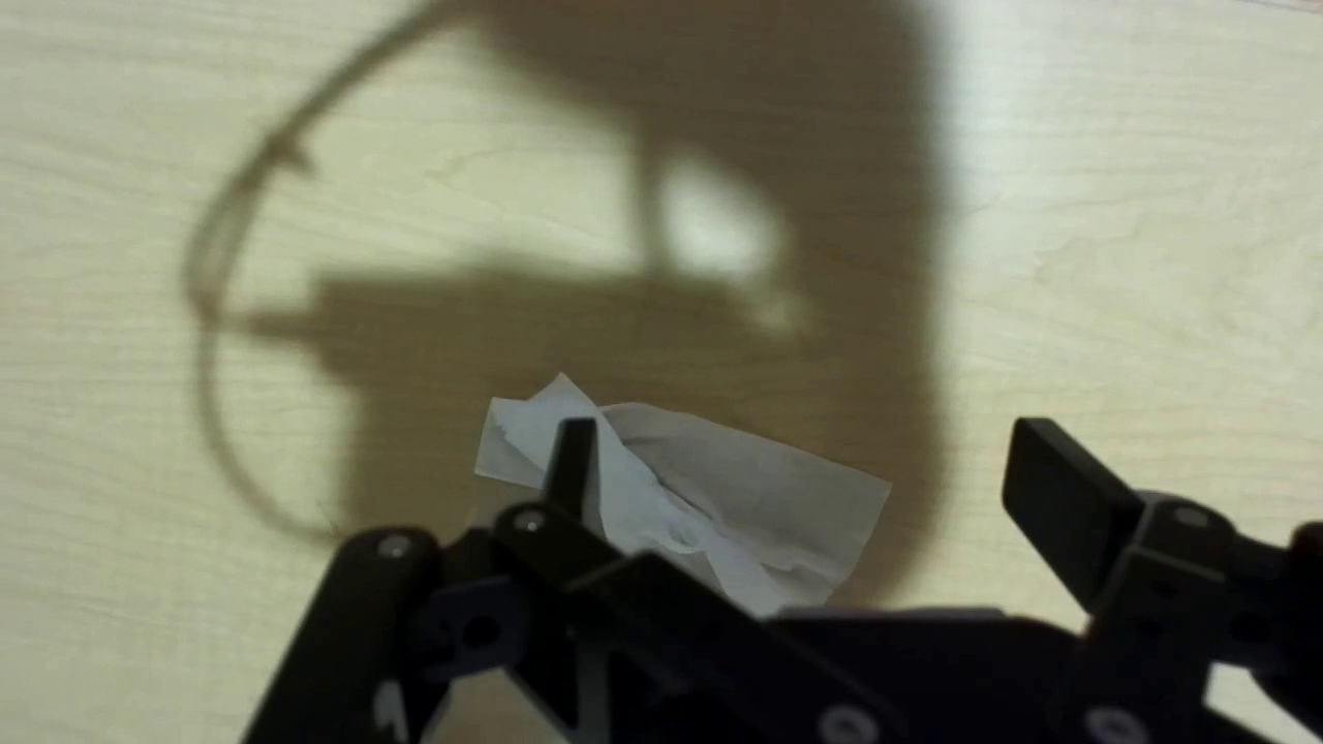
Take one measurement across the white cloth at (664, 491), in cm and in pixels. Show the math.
True size ≈ 16.7 cm
Opposite edges: (485, 427), (856, 560)
Size in pixels = √((856 - 485)² + (560 - 427)²) = 394 px
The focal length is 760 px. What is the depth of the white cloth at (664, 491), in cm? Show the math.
Distance from the camera = focal length × true size / size in pixels = 760 × 16.7 / 394 = 32.2 cm
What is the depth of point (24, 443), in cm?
31.4
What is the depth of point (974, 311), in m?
0.30
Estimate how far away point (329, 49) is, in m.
0.28
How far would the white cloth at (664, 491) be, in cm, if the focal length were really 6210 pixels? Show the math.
Distance from the camera = focal length × true size / size in pixels = 6210 × 16.7 / 394 = 263.2 cm
